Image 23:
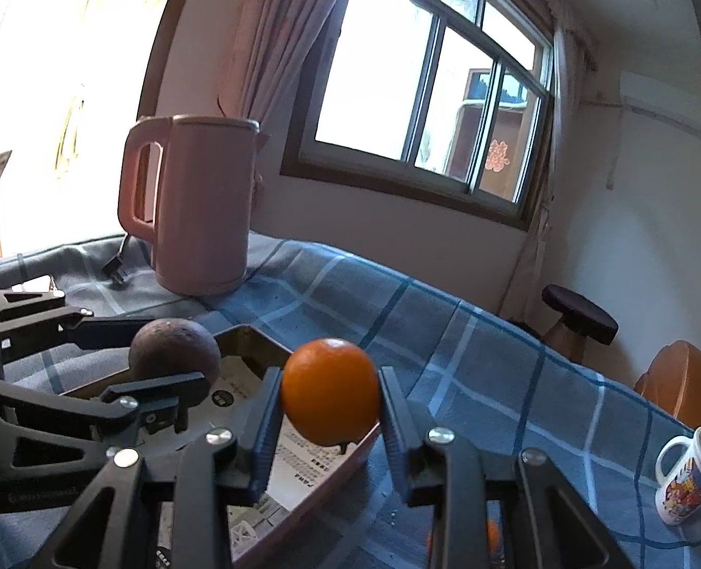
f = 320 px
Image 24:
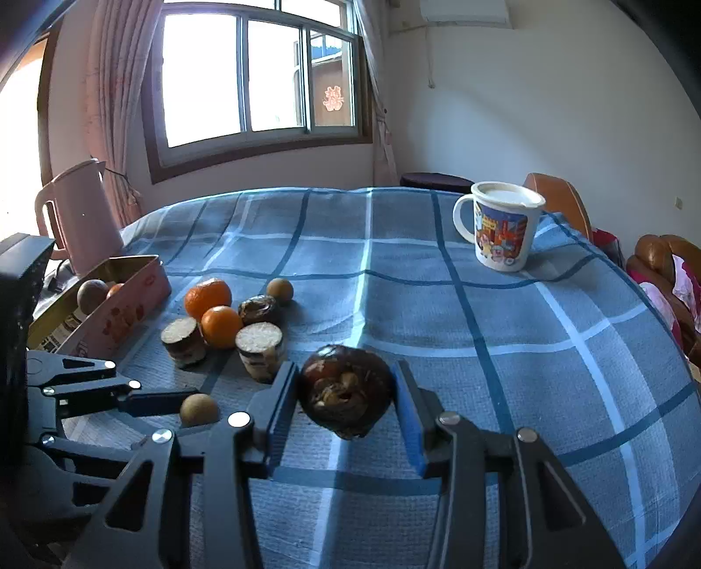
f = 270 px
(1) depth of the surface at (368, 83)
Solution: 176.1 cm
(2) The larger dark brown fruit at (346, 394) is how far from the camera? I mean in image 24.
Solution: 9.9 cm
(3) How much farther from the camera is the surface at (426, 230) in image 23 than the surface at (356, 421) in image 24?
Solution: 147.9 cm
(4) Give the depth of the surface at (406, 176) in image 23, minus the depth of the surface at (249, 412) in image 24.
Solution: 137.1 cm
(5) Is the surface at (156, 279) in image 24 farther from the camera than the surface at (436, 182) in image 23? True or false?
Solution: false
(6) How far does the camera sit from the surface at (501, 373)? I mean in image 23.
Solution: 32.6 cm
